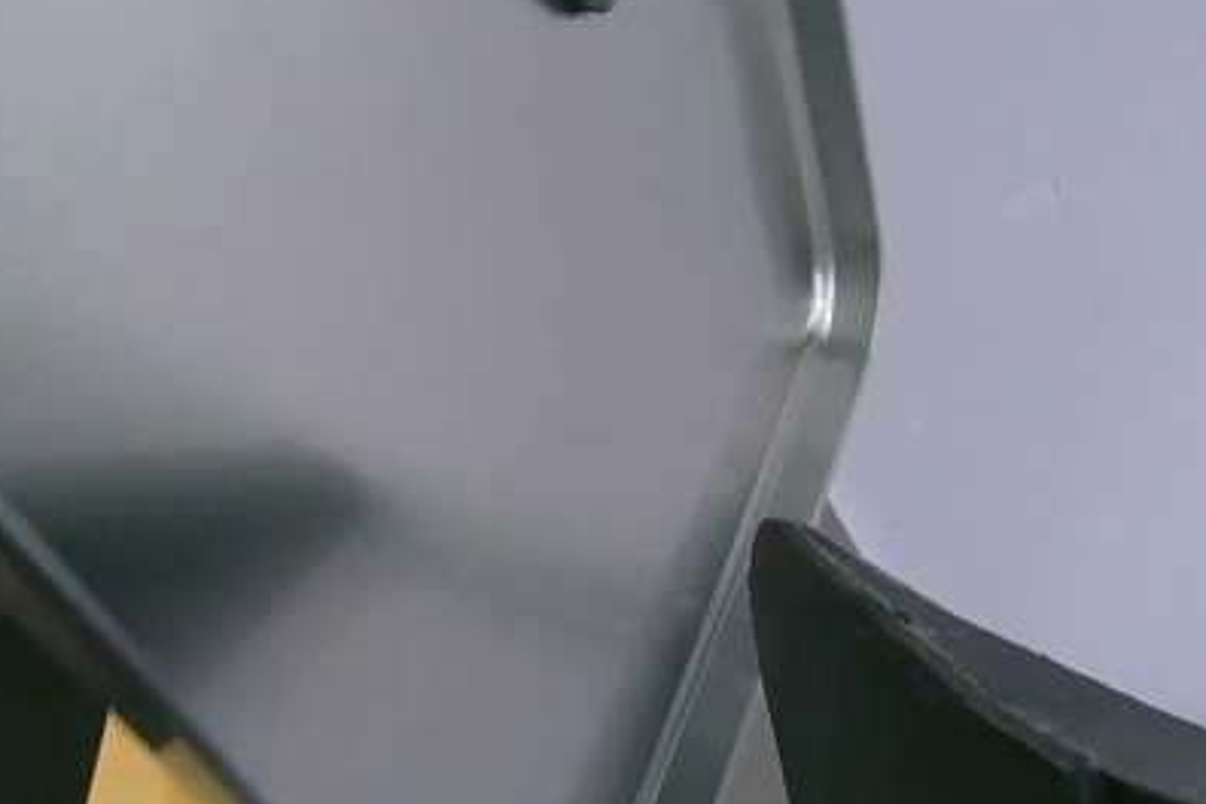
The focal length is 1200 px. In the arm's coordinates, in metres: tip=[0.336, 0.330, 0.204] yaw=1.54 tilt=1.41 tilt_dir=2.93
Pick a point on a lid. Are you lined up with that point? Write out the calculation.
Lid: pixel (376, 342)
Going straight down, the gripper lands at: (436, 543)
Error right in the picture ~ -0.023 m
Error up in the picture ~ 0.014 m
Picture right, in the arm's axes = (cos(yaw), sin(yaw)) = (cos(1.54), sin(1.54)) = (0.031, 1.000)
Picture up, in the arm's axes = (-sin(yaw), cos(yaw)) = (-1.000, 0.031)
Move = error right * picture right + error up * picture up = -0.023 * (0.031, 1.000) + 0.014 * (-1.000, 0.031) = (-0.015, -0.023) m
Target = tip + move = (0.336, 0.330) + (-0.015, -0.023) = (0.321, 0.307) m
Distance to move = sqrt((-0.015)**2 + (-0.023)**2) = 0.027 m
Lined up (within 0.02 m)? 0.027 >= 0.02, so no
